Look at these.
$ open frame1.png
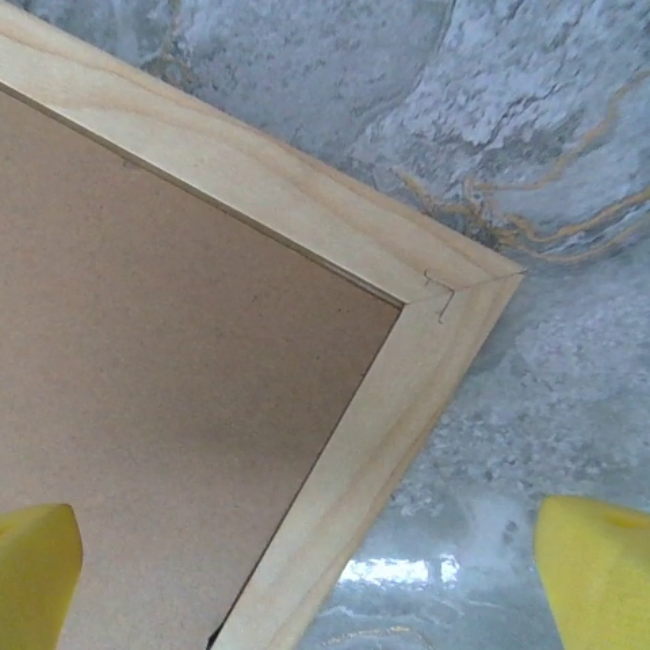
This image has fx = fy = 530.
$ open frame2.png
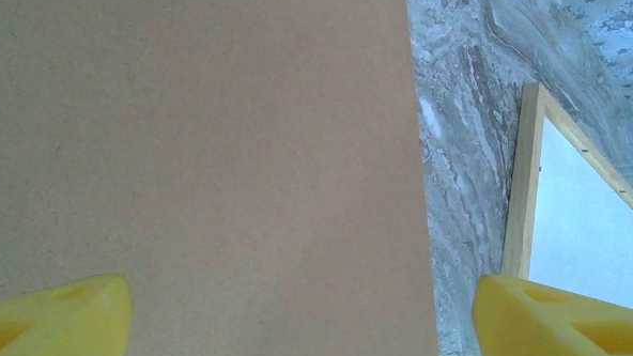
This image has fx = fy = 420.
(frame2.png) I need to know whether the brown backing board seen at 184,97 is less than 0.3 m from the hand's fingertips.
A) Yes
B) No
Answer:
A) Yes
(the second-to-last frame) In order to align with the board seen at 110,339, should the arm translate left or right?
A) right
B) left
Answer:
B) left
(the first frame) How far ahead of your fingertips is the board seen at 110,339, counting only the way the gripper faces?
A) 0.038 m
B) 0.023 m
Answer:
A) 0.038 m
